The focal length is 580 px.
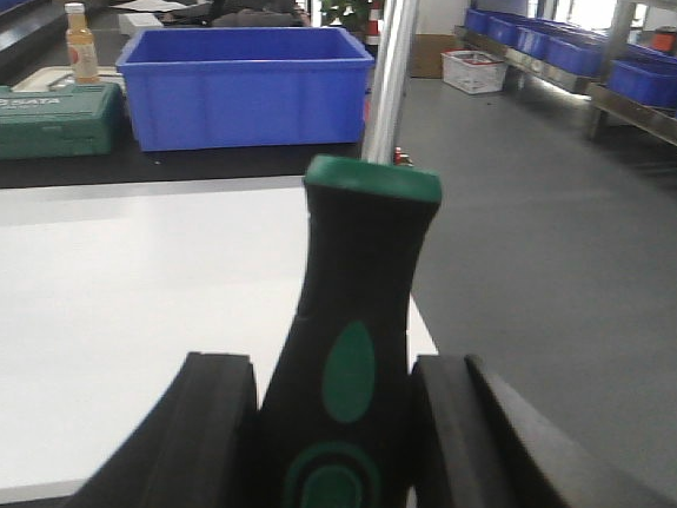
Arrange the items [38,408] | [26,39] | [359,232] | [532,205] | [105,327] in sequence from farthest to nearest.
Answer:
[532,205] > [26,39] > [105,327] > [38,408] > [359,232]

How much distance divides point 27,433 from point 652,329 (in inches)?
74.70

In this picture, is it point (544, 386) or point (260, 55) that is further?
point (544, 386)

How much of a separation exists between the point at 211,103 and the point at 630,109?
2.553 metres

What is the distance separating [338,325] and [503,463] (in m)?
0.032

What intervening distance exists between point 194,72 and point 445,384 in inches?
41.76

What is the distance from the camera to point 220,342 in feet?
2.322

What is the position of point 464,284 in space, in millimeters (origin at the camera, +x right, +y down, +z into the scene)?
(462, 112, 2144)

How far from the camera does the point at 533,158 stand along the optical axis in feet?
10.636

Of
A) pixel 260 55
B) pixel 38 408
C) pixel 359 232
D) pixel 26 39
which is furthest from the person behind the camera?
pixel 26 39

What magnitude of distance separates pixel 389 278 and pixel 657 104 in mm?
3303

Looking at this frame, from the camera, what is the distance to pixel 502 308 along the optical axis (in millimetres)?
2018

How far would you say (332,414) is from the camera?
0.096 metres

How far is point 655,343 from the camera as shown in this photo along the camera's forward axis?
6.117 ft

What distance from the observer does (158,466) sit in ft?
0.256

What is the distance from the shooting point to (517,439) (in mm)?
83

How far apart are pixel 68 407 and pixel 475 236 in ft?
6.721

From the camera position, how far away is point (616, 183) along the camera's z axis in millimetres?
2967

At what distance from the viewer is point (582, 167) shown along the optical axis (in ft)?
10.276

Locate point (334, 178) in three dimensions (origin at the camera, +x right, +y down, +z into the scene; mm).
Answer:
(-1, -12, 92)

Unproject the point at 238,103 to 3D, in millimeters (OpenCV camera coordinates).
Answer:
(-191, -289, 1107)

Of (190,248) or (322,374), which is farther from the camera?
(190,248)

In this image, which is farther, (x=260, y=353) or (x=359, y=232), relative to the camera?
(x=260, y=353)
